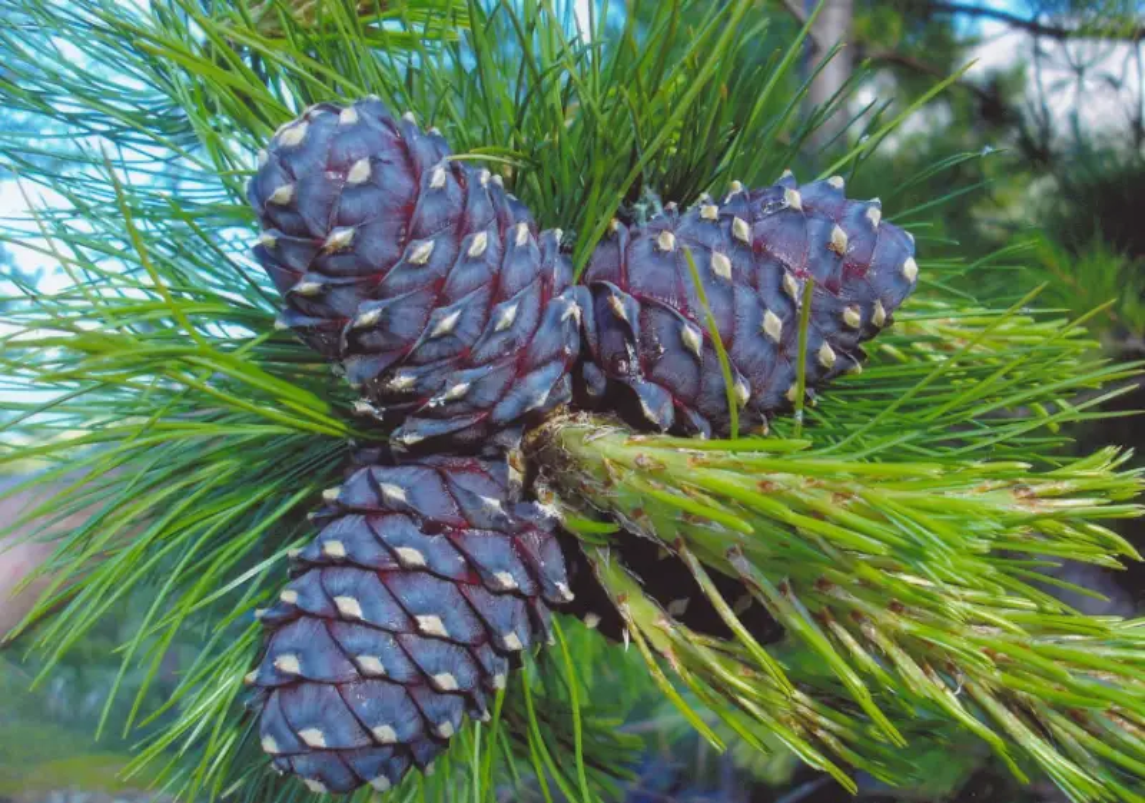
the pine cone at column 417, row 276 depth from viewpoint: 9.5 inches.
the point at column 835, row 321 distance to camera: 10.5 inches.
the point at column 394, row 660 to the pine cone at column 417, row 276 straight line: 2.8 inches.
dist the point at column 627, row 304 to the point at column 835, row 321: 1.7 inches.
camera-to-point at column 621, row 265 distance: 10.4 inches.
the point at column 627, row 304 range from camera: 10.0 inches.
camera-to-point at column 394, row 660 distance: 9.9 inches.
